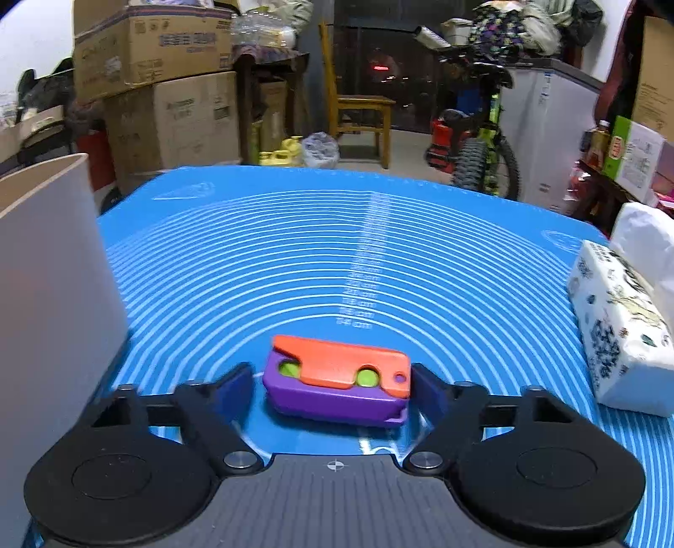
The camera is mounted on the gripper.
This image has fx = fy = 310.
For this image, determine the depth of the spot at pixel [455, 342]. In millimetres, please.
approx. 184mm
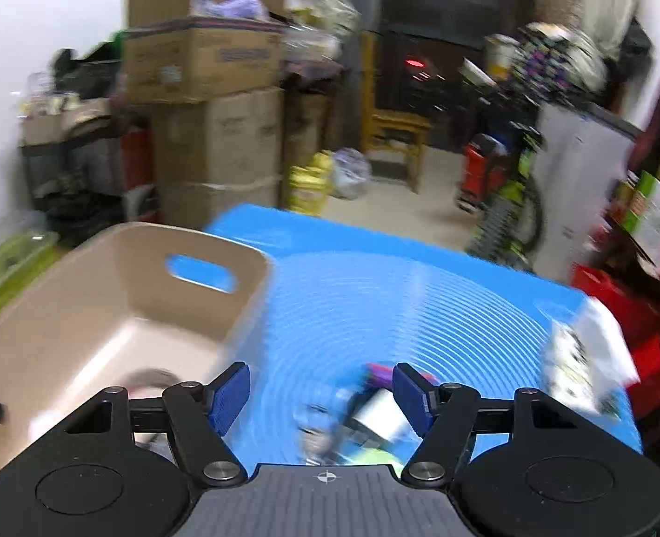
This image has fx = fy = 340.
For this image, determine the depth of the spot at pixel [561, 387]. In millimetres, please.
approx. 287mm
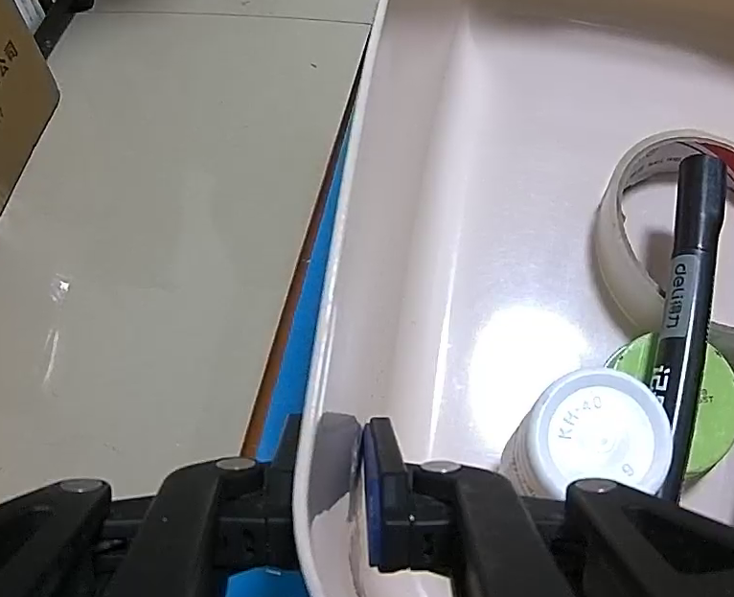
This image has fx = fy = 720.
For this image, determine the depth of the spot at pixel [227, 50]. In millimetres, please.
approx. 925mm
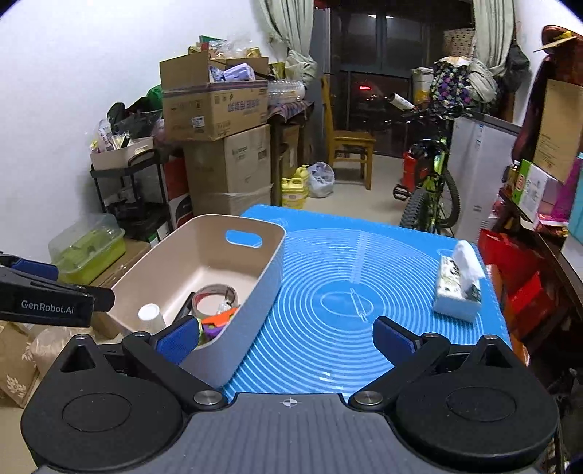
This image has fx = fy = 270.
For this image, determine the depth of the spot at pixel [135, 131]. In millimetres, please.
approx. 1027mm
